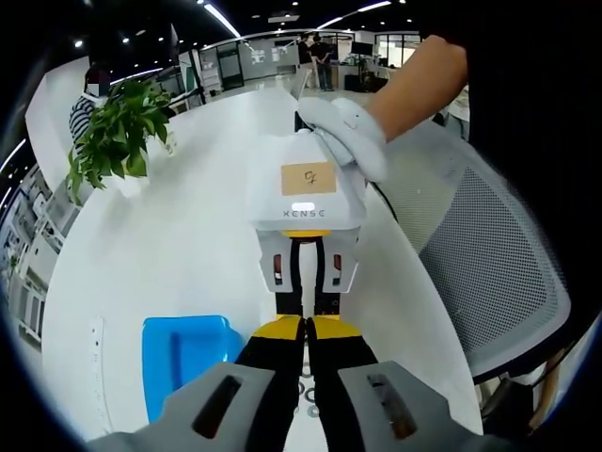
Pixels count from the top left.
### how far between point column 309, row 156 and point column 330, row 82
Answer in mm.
5151 millimeters

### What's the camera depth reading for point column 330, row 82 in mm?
3865 millimeters

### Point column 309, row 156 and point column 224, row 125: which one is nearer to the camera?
point column 309, row 156

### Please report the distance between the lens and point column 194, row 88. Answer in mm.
1254 millimeters

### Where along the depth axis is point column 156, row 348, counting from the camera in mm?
157 millimeters

